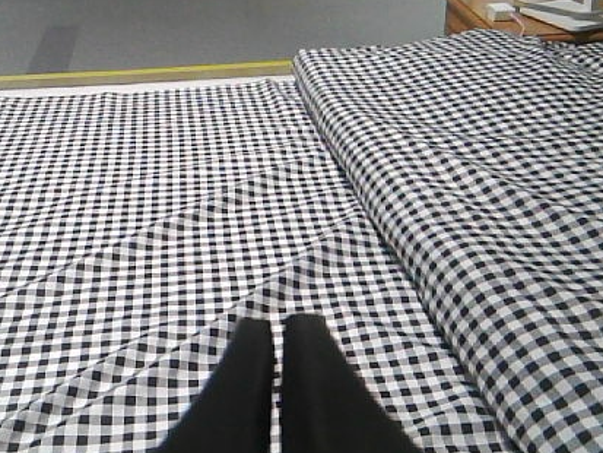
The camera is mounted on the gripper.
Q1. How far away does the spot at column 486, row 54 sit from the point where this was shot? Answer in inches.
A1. 51.9 in.

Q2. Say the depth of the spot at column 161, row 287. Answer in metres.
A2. 0.881 m.

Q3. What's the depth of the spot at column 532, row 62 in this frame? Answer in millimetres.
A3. 1272 mm.

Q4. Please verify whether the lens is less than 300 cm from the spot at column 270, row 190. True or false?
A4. True.

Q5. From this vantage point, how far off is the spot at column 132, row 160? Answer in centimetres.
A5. 117.4 cm.

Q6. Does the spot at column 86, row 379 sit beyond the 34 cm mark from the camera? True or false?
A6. True.

